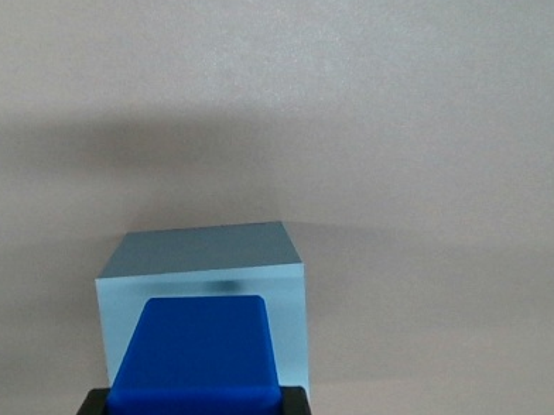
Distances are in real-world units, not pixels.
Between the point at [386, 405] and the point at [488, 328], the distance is 7.9 centimetres.
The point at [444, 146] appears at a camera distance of 31.3 centimetres.
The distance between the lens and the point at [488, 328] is 34.0 centimetres.
